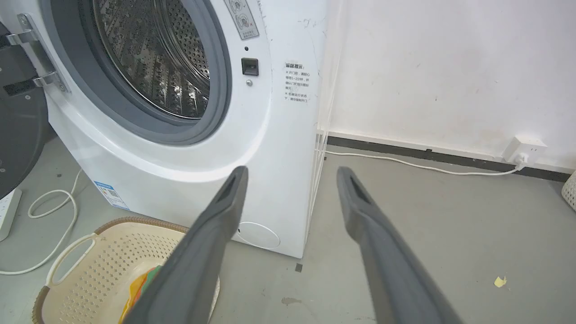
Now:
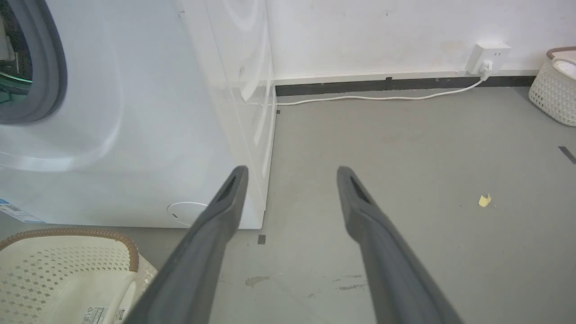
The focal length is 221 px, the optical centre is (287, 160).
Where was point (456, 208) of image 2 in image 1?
[474, 282]
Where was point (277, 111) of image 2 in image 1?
[324, 158]
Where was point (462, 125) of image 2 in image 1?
[492, 207]
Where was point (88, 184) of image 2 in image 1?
[189, 193]
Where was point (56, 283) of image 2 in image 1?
[132, 261]
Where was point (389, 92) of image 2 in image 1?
[427, 162]
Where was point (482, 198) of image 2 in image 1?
[498, 279]
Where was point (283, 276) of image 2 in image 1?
[313, 304]
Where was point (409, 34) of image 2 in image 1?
[453, 119]
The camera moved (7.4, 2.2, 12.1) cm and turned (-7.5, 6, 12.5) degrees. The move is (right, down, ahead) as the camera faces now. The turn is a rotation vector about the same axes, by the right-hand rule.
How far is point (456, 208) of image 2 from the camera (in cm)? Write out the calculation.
Same point in image 1: (474, 282)
Lens distortion: too large to triangulate
Depth by eye ≈ 48.4 cm
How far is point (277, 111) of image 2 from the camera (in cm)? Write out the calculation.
Same point in image 1: (324, 158)
Lens distortion: small
Corrected for the turn = (324, 158) rotated by (7.5, -6, -12.5) degrees = (297, 124)
Shift in x = 297 - 277 = 20 px
Pixels from centre = 297 - 287 = 10 px
Depth = (focal length × move right - pixels from centre × move ahead) / shift = (221 × 7.4 - 10 × 12.1) / 20 = (1635.4 - 121) / 20 = 1514.4 / 20 = 75.7 cm
